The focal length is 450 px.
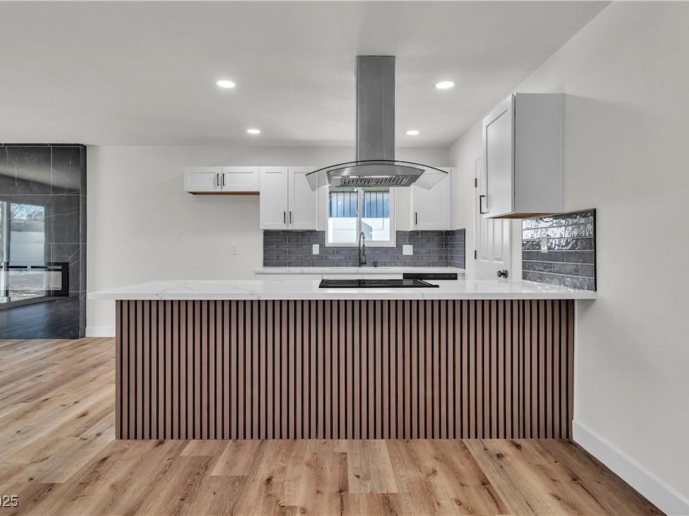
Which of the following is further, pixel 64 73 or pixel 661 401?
pixel 64 73

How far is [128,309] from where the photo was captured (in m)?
2.53

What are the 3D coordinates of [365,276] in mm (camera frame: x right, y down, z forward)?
(222, 200, 4754)

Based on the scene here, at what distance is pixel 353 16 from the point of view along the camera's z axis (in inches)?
92.9

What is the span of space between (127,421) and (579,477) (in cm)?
238

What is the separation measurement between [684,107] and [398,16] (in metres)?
1.38

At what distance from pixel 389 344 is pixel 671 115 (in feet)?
5.51

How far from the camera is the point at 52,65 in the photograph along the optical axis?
2.95 m

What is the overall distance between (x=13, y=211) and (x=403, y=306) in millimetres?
5013

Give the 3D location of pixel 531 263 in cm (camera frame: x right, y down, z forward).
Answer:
(127, 4, 307)

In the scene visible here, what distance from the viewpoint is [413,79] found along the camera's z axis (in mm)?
3217

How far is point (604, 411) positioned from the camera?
2287mm

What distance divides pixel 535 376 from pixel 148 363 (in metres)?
2.21

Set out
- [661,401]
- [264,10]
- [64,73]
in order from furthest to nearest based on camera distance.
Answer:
[64,73] > [264,10] > [661,401]

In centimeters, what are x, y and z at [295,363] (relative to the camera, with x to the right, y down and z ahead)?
(-28, 61, 257)

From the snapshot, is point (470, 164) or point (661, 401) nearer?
point (661, 401)

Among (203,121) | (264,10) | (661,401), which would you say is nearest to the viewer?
(661,401)

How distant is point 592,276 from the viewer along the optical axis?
2.37 m

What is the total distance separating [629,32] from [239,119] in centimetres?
312

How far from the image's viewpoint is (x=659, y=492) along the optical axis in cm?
189

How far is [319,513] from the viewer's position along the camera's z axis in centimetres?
183

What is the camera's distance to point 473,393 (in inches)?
102

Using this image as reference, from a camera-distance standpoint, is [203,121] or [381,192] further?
[381,192]
